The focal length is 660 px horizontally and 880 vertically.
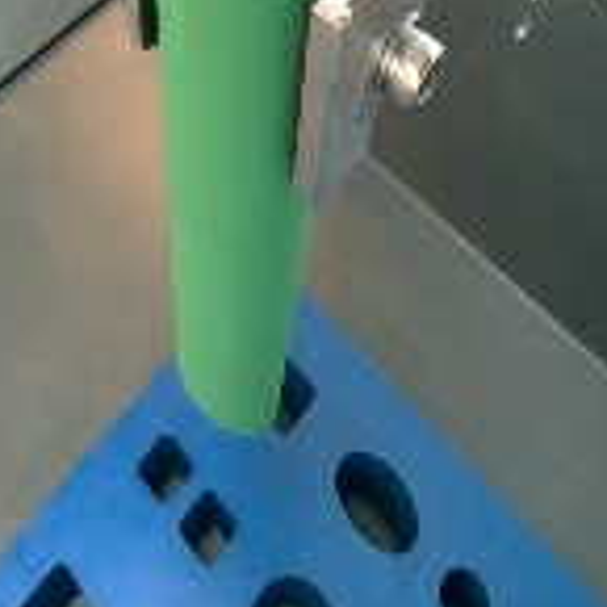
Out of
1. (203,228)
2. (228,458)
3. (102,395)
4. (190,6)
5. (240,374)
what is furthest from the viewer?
(102,395)

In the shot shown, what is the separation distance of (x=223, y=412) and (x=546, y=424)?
27.5 centimetres

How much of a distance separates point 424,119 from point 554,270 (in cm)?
10.9

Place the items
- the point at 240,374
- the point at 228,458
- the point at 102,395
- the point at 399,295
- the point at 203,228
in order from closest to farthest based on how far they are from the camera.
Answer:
the point at 203,228, the point at 240,374, the point at 228,458, the point at 102,395, the point at 399,295

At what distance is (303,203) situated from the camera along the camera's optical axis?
6.14 inches

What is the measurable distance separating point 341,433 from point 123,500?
4.64 inches

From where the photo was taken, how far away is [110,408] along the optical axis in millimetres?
409

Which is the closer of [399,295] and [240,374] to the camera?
[240,374]

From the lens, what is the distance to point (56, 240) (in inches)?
17.87

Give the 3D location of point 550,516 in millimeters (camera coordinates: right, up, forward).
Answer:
(139, -90, 407)

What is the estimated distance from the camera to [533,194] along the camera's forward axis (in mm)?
421

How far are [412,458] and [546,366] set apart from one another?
13.2 cm

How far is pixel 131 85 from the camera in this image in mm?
517

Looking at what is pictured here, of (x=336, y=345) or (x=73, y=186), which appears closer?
(x=336, y=345)

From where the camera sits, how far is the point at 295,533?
0.339m

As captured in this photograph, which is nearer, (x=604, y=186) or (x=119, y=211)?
(x=604, y=186)

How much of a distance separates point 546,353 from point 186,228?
342 millimetres

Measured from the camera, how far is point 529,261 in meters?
0.448

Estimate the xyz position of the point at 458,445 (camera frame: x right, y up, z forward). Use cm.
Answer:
(9.1, -6.3, 41.9)

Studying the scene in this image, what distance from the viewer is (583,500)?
0.413 m

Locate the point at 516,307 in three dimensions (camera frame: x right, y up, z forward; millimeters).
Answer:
(139, -1, 460)

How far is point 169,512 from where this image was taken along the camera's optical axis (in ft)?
1.108

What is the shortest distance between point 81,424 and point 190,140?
0.981 ft
